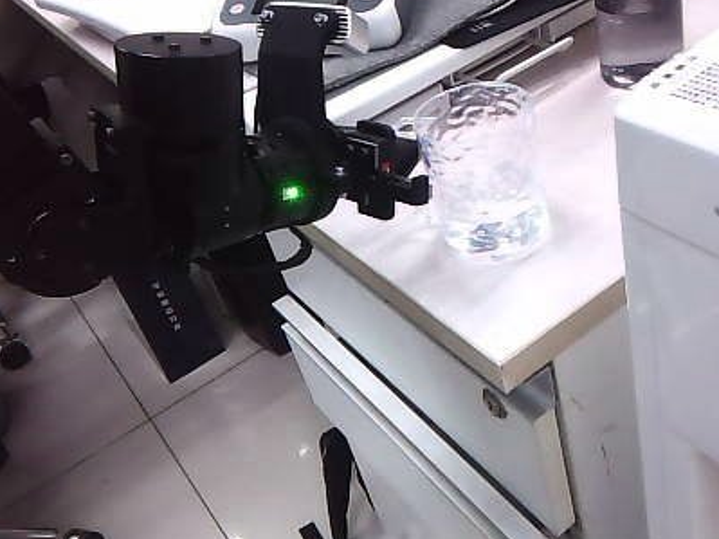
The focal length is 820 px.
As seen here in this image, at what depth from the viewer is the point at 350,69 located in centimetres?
67.1

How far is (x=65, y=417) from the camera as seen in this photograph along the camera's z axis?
172.0 centimetres

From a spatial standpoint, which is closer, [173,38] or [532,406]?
[173,38]

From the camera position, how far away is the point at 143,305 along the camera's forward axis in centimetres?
160.4

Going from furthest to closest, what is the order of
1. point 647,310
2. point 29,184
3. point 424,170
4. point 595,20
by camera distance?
point 595,20, point 424,170, point 29,184, point 647,310

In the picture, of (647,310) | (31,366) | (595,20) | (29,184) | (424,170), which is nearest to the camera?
(647,310)

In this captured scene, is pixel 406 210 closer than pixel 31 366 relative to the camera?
Yes

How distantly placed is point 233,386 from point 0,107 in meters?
1.31

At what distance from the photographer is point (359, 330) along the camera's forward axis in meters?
0.74

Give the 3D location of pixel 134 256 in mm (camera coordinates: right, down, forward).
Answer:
(-112, -7, 423)

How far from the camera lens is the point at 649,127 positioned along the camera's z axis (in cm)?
25.8

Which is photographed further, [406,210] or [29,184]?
[406,210]

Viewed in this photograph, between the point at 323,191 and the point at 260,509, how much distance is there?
102.5 cm

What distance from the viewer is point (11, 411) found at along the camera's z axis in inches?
70.21

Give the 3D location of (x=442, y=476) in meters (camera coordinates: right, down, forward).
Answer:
(0.069, 0.171, 0.685)

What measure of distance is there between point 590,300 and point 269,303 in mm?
1185

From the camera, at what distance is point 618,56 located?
2.181 feet

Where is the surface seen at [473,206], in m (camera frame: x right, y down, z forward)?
(0.072, -0.040, 0.511)

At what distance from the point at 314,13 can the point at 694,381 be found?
11.86 inches

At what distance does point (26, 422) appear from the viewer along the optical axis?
174.5 centimetres

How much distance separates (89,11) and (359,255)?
638 millimetres

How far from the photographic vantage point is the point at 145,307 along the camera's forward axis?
63.28 inches

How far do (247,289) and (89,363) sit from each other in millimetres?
423
